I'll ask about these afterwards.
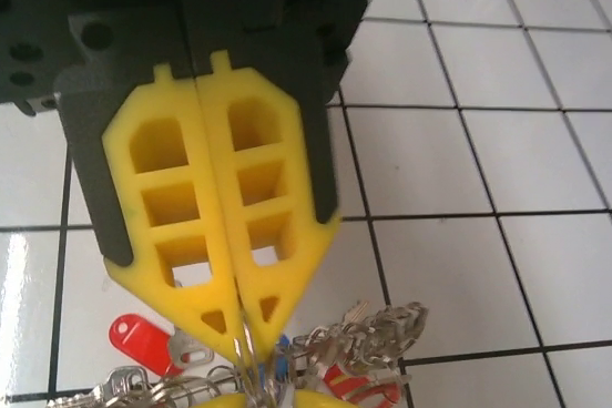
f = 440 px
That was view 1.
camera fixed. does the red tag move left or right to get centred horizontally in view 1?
Right
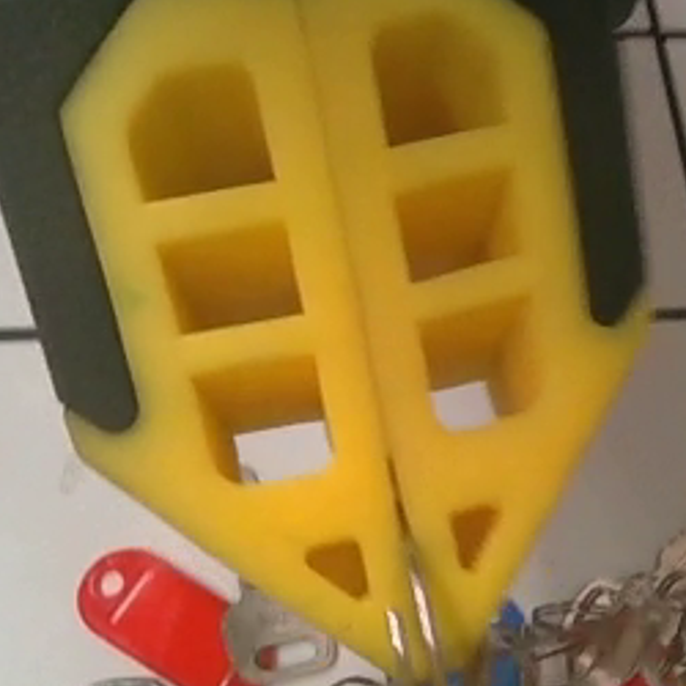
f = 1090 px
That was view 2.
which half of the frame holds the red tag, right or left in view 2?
Left
